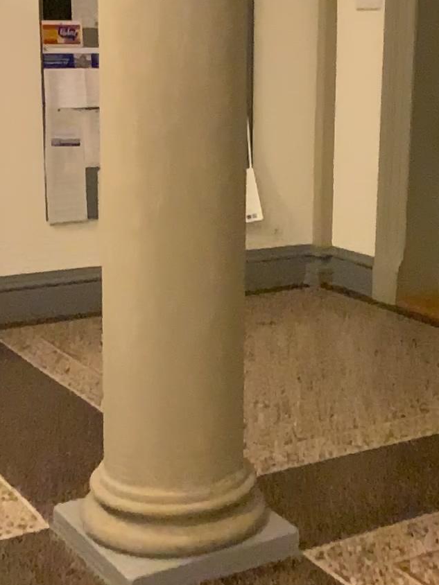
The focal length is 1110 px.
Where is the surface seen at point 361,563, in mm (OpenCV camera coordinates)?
(393, 747, 3070)

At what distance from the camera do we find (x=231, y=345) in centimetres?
314

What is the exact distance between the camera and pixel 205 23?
110 inches

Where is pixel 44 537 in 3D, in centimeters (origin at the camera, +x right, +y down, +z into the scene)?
(-49, 69, 320)

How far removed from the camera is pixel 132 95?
2.81 m

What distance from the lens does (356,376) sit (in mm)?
4650

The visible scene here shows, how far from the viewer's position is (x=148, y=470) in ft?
9.96

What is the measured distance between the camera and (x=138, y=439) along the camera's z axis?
3.01 m

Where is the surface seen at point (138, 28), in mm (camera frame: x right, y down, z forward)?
(-204, -662, 2765)

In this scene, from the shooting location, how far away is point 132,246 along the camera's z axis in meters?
2.89

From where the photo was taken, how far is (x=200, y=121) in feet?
9.35

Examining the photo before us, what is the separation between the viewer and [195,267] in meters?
2.94
